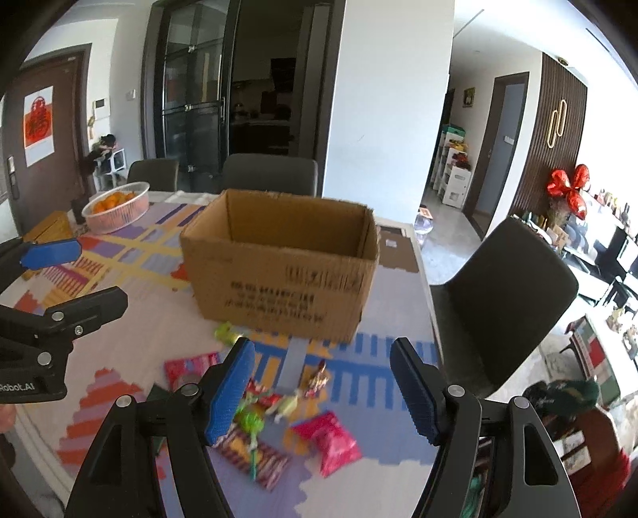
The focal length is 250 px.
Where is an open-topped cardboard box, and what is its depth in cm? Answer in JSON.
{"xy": [278, 270], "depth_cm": 26.1}
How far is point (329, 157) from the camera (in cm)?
129.9
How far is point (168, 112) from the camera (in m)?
1.34
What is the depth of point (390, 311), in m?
0.40
